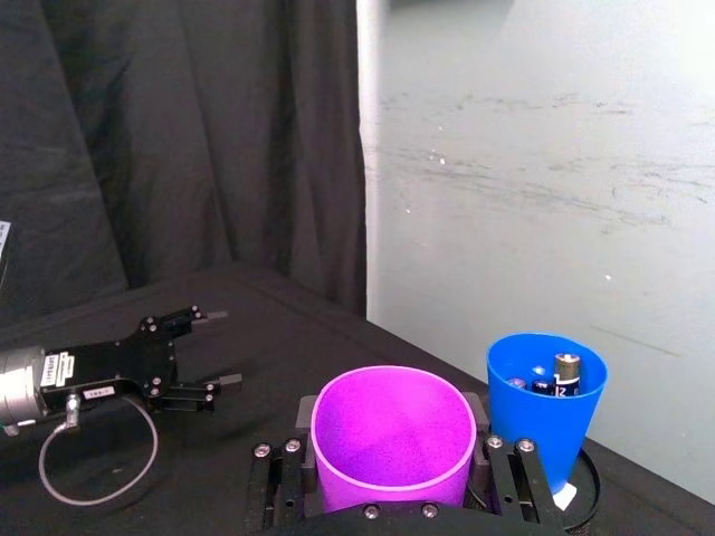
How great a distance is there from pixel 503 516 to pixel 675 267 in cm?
61.5

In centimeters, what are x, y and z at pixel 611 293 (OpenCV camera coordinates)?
(38.7, 3.7, 66.4)

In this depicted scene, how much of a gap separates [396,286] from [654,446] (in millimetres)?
566

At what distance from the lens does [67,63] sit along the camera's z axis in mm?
645

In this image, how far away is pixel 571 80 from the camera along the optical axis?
2.033 ft

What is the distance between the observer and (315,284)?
1.006 meters

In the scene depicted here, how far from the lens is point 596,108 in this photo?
1.990 feet

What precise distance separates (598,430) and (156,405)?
0.717m

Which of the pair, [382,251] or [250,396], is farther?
[382,251]

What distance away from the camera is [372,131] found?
938mm

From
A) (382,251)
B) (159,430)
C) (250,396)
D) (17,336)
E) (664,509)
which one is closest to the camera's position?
(664,509)

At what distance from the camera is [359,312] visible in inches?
42.22

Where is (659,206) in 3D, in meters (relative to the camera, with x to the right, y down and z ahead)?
(0.405, -0.084, 0.583)

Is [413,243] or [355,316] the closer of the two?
[355,316]

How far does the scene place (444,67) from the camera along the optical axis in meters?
0.769

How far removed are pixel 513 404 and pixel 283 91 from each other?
76.5 cm

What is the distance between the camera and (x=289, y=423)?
0.464m

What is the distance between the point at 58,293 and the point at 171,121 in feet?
1.128

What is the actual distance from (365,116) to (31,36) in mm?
572

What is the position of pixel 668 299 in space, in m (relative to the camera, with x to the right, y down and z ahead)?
(0.435, 0.043, 0.607)

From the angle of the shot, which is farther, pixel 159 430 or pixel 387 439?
pixel 159 430

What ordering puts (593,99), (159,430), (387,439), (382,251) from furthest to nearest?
1. (382,251)
2. (593,99)
3. (159,430)
4. (387,439)

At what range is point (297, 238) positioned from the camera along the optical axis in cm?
96.4
